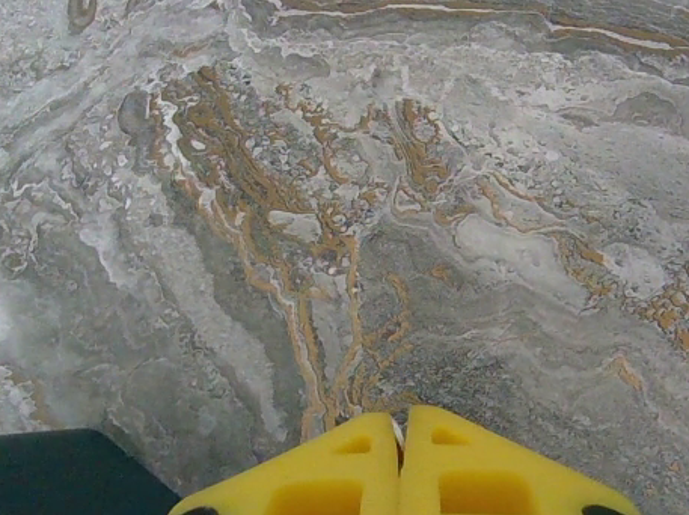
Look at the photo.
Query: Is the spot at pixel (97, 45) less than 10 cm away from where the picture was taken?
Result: no
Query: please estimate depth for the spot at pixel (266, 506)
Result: Depth: 6.9 cm.
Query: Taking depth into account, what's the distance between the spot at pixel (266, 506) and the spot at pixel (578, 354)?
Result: The distance is about 10.5 cm.
